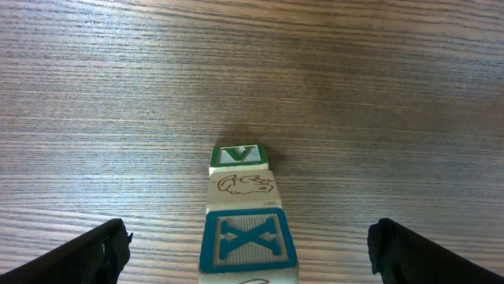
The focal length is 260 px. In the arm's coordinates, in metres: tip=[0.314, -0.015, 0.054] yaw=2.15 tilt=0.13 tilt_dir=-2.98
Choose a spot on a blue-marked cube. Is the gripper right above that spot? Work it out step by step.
Blue-marked cube: at (247, 247)
Going straight down, the gripper lands at: (250, 232)
Offset right in the image ≈ -0.001 m
Offset up in the image ≈ 0.006 m (measured in the arm's xy plane; from this camera angle, the point appears below the landing spot)
Image right, in the arm's axes = (cos(yaw), sin(yaw)) = (cos(2.15), sin(2.15)) = (-0.547, 0.837)
Image up, in the arm's axes = (-sin(yaw), cos(yaw)) = (-0.837, -0.547)
Move = offset right × image right + offset up × image up = -0.001 × (-0.547, 0.837) + 0.006 × (-0.837, -0.547) = (-0.004, -0.004) m
Target = tip + move = (0.314, -0.015) + (-0.004, -0.004) = (0.310, -0.019) m
Length of the move = √((-0.004)² + (-0.004)²) = 0.006 m
Lined up (within 0.02 m)? 0.006 < 0.02, so yes
